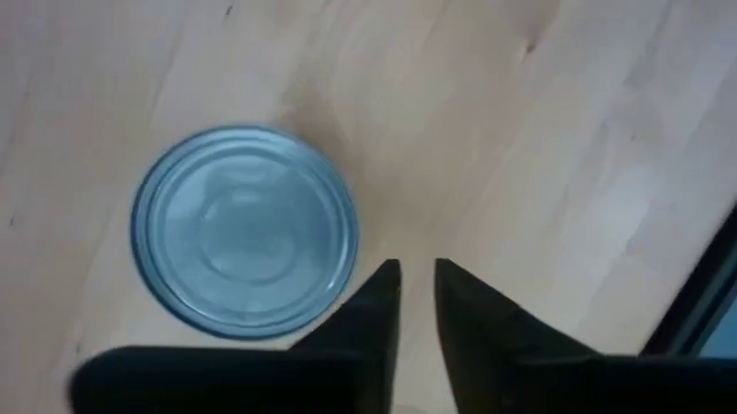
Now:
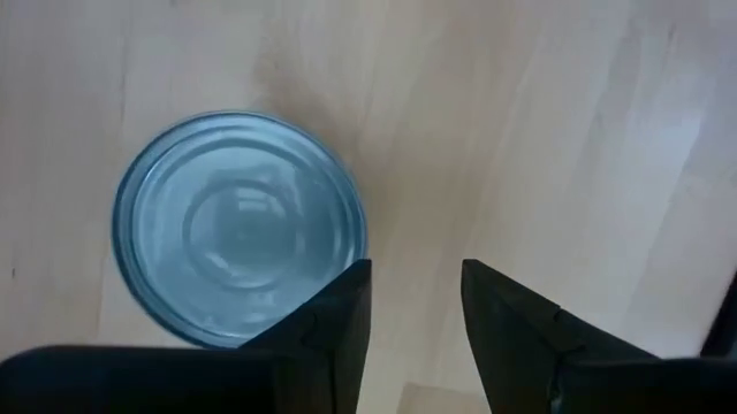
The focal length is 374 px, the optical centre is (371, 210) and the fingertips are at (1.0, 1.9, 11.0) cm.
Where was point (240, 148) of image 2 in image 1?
[256, 157]
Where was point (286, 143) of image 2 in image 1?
[298, 159]
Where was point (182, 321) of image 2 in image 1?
[178, 301]
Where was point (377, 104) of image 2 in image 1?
[386, 140]
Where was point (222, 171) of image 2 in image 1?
[237, 176]
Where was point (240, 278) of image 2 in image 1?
[236, 273]
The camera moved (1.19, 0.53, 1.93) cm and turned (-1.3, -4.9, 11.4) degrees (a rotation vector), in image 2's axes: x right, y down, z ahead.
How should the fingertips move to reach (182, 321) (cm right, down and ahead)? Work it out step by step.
Same point in image 1: (178, 301)
Lens distortion: small
Corrected for the turn = (178, 301) rotated by (1.3, 4.9, -11.4) degrees = (237, 321)
Shift in x = 237 - 182 = 55 px
Pixels from centre = 237 - 371 = -134 px
Depth = (focal length * move right - pixels from centre * move ahead) / shift = (374 * 1.19 - (-134) * 1.93) / 55 = (445.06 - (-258.62)) / 55 = 703.68 / 55 = 12.8 cm
Right of the camera = (x - centre x) * depth / focal length = (182 - 371) * 12.8 / 374 = -6.5 cm
Down from the camera = (y - centre y) * depth / focal length = (321 - 210) * 12.8 / 374 = 3.8 cm
Offset = (right, down, depth) - fingertips = (-6.5, 3.8, 12.8) - (1.0, 1.9, 11.0) = (-7.5, 1.9, 1.8) cm
Between the fingers? no
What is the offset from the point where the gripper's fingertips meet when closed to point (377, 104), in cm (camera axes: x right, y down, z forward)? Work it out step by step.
Same point in image 1: (386, 140)
Lens distortion: small
Corrected for the turn = (386, 140) rotated by (1.3, 4.9, -11.4) degrees = (403, 126)
Shift in x = 403 - 377 = 26 px
Pixels from centre = 403 - 371 = 32 px
Depth = (focal length * move right - pixels from centre * move ahead) / shift = (374 * 1.19 - 32 * 1.93) / 26 = (445.06 - 61.76) / 26 = 383.3 / 26 = 14.7 cm
Right of the camera = (x - centre x) * depth / focal length = (377 - 371) * 14.7 / 374 = 0.2 cm
Down from the camera = (y - centre y) * depth / focal length = (104 - 210) * 14.7 / 374 = -4.2 cm
Offset = (right, down, depth) - fingertips = (0.2, -4.2, 14.7) - (1.0, 1.9, 11.0) = (-0.8, -6.1, 3.7) cm
Between the fingers? no
